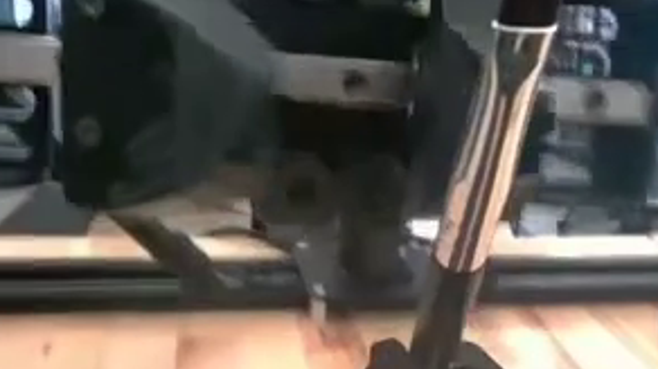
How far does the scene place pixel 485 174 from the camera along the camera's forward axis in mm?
93

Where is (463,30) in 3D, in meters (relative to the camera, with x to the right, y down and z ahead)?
(0.024, -0.027, 0.130)

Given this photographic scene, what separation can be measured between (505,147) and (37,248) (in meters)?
0.639

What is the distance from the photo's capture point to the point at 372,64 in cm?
16.4

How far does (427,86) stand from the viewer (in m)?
0.151

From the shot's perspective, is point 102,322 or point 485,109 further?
point 102,322

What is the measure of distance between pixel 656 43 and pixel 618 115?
0.020m

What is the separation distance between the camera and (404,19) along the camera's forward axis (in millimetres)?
169

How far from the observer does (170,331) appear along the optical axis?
54.7 centimetres

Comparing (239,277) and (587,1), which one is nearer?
(587,1)

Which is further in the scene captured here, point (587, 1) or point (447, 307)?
point (587, 1)

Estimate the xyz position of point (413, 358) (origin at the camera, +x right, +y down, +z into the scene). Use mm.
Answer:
(11, 24, 97)

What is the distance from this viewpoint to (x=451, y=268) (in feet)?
0.319

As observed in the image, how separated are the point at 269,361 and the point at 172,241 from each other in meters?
0.129

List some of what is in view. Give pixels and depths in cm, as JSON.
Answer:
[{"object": "dark brush", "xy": [483, 136], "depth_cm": 9.2}]

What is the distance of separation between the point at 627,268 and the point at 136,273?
17.72 inches

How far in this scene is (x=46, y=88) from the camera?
0.508ft

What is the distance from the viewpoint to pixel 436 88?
14.4 centimetres
